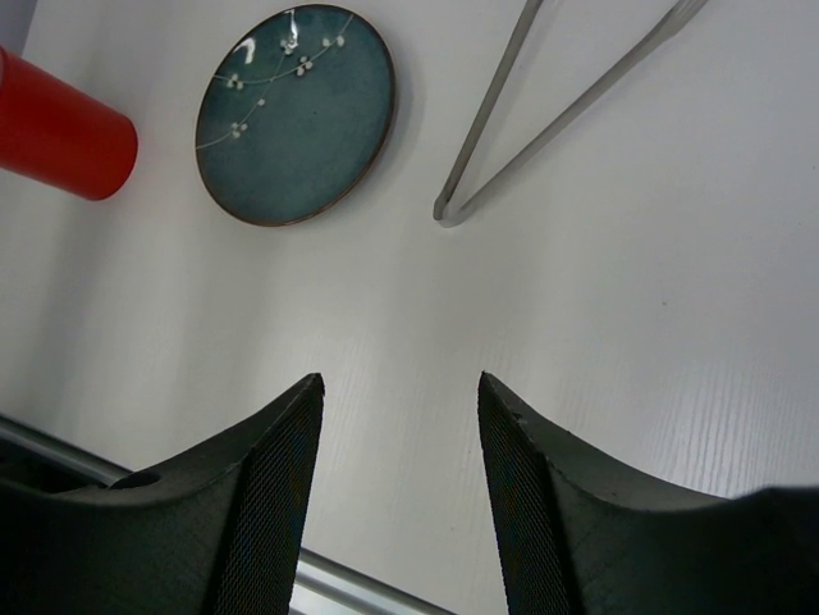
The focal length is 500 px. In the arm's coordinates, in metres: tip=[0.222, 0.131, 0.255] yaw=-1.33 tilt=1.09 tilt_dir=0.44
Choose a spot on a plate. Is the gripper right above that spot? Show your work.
Plate: at (297, 109)
Where the gripper would land: (514, 395)
Gap right in the image ≈ -0.190 m
Gap up in the image ≈ 0.265 m
Image right, in the arm's axes = (cos(yaw), sin(yaw)) = (cos(-1.33), sin(-1.33)) = (0.238, -0.971)
Image up, in the arm's axes = (-sin(yaw), cos(yaw)) = (0.971, 0.238)
Move = gap right × image right + gap up × image up = -0.190 × (0.238, -0.971) + 0.265 × (0.971, 0.238) = (0.212, 0.248) m
Goal = tip + move = (0.222, 0.131) + (0.212, 0.248) = (0.434, 0.379) m
Distance to move = √(0.212² + 0.248²) = 0.326 m
Lined up (within 0.02 m)? 0.326 ≥ 0.02, so no
